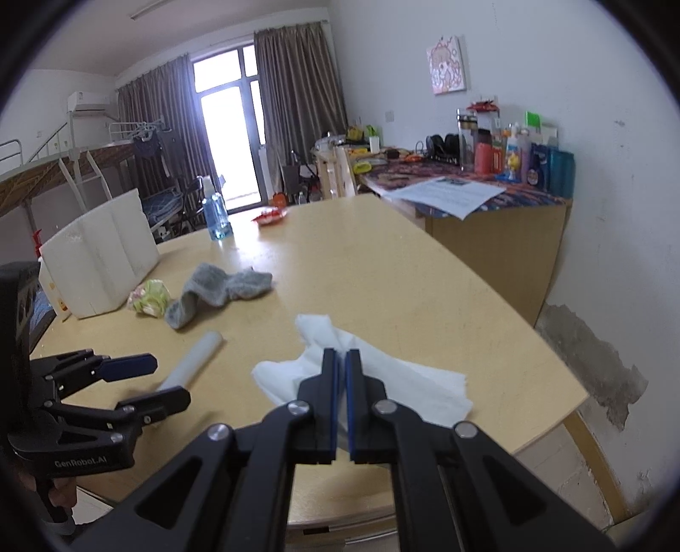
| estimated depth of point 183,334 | 24.0 centimeters |
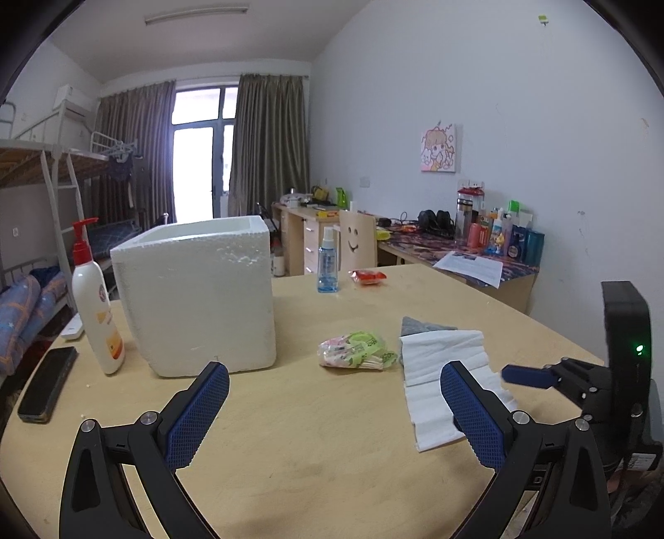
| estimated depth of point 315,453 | 18.7 centimeters |
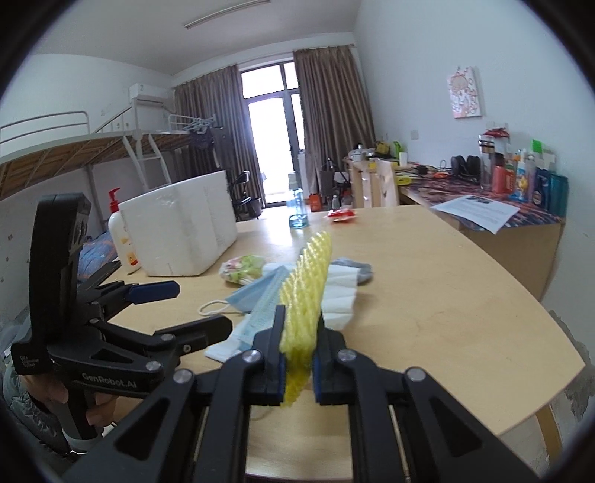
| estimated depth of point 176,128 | 241.1 centimeters |
